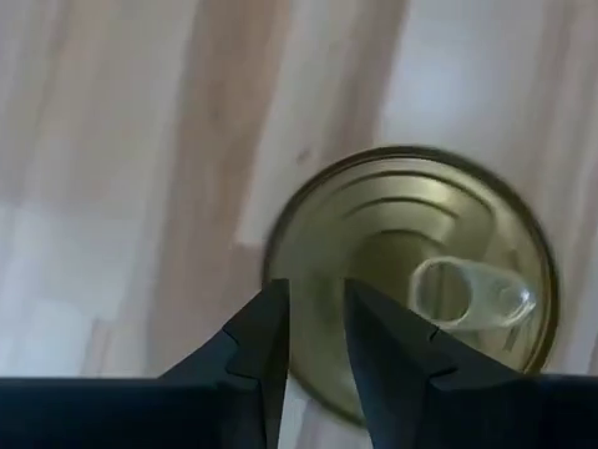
Out of the spot at 76,258 and the spot at 455,257, closest to the camera is the spot at 455,257.
Weighing the spot at 290,384 against the spot at 36,261 for camera distance, the nearer is the spot at 290,384.
Between the gold-lidded tin @ 412,275 and the spot at 354,36, the distance is 0.095 metres.
The depth of the gold-lidded tin @ 412,275 is 0.147 metres.
